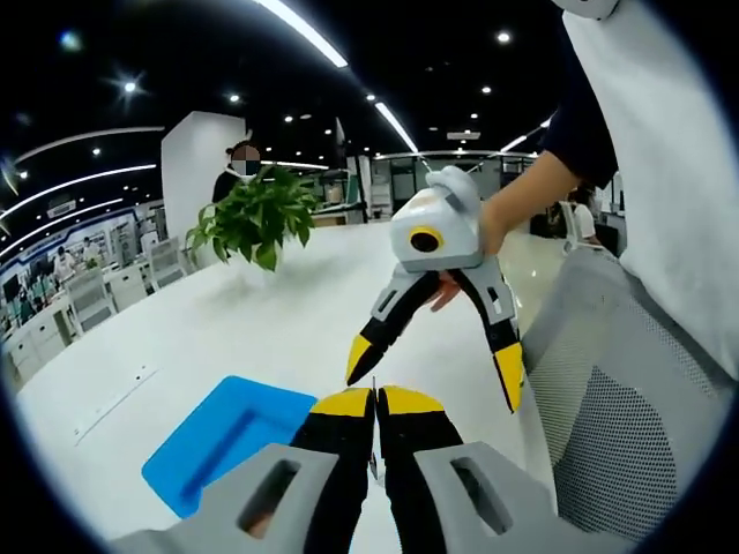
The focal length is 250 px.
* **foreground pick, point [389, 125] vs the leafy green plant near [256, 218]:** leafy green plant near [256, 218]
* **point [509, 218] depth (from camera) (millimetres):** 236
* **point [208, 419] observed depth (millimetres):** 175
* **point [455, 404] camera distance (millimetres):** 231
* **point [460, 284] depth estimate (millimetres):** 217
